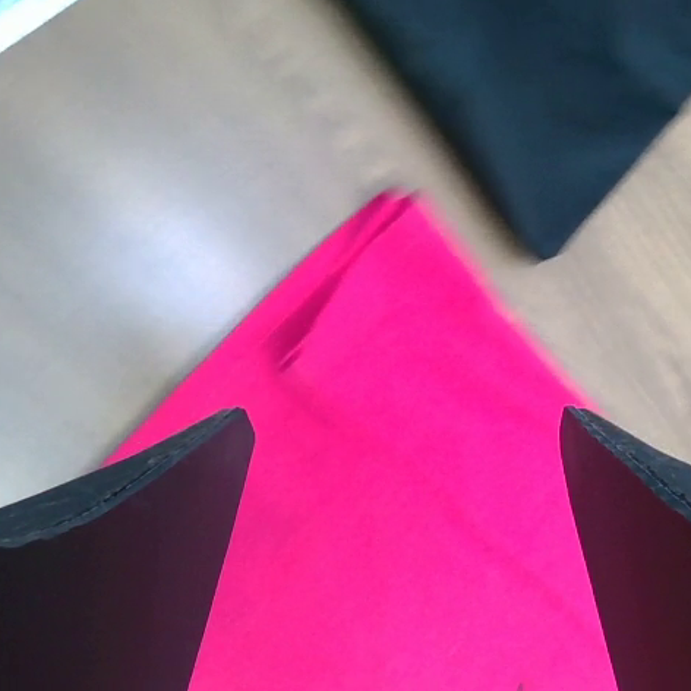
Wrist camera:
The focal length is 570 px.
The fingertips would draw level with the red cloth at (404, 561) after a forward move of 0.032 metres.
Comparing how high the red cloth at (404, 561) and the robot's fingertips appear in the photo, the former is lower.
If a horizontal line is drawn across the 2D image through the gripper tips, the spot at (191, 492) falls below it.
